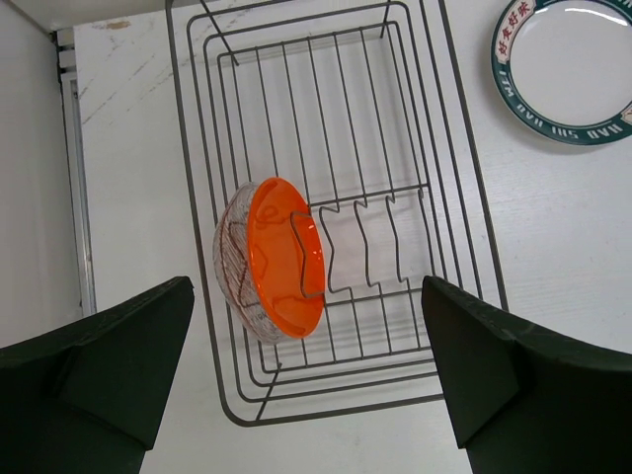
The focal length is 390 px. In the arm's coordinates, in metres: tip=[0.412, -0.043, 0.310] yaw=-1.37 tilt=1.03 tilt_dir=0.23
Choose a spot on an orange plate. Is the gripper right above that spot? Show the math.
Orange plate: at (275, 252)
Where the gripper would land: (325, 291)
Error right in the image ≈ -0.040 m
Error up in the image ≈ 0.034 m
Image right, in the arm's axes = (cos(yaw), sin(yaw)) = (cos(-1.37), sin(-1.37)) = (0.199, -0.980)
Image up, in the arm's axes = (-sin(yaw), cos(yaw)) = (0.980, 0.199)
Move = error right · image right + error up · image up = -0.040 · (0.199, -0.980) + 0.034 · (0.980, 0.199) = (0.025, 0.046) m
Goal = tip + move = (0.412, -0.043) + (0.025, 0.046) = (0.437, 0.003) m
Length of the move = √(0.025² + 0.046²) = 0.052 m
Lined up (within 0.02 m)? 0.052 ≥ 0.02, so no
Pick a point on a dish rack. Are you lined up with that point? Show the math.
Dish rack: at (337, 98)
Where the gripper would land: (325, 291)
Error right in the image ≈ 0.015 m
Error up in the image ≈ 0.224 m
Image right, in the arm's axes = (cos(yaw), sin(yaw)) = (cos(-1.37), sin(-1.37)) = (0.199, -0.980)
Image up, in the arm's axes = (-sin(yaw), cos(yaw)) = (0.980, 0.199)
Move = error right · image right + error up · image up = 0.015 · (0.199, -0.980) + 0.224 · (0.980, 0.199) = (0.223, 0.030) m
Goal = tip + move = (0.412, -0.043) + (0.223, 0.030) = (0.635, -0.013) m
Length of the move = √(0.223² + 0.030²) = 0.225 m
Lined up (within 0.02 m)? 0.225 ≥ 0.02, so no
